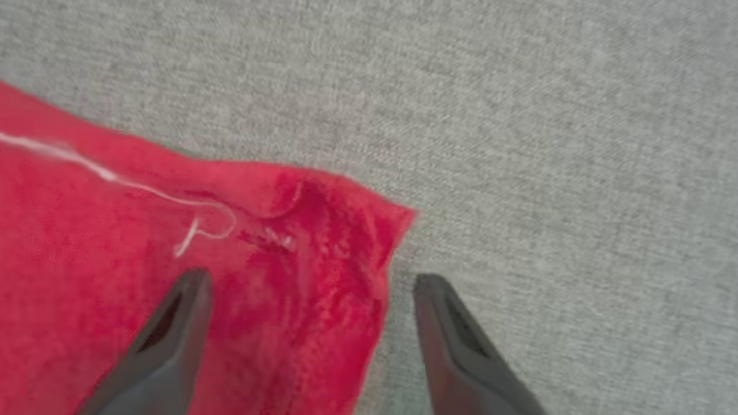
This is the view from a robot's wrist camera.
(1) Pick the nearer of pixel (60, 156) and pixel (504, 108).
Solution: pixel (60, 156)
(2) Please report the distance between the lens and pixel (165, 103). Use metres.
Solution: 0.108
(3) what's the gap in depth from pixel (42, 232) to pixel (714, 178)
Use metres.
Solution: 0.041
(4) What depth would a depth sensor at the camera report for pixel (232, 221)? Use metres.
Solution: 0.106
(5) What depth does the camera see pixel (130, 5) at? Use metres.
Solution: 0.108
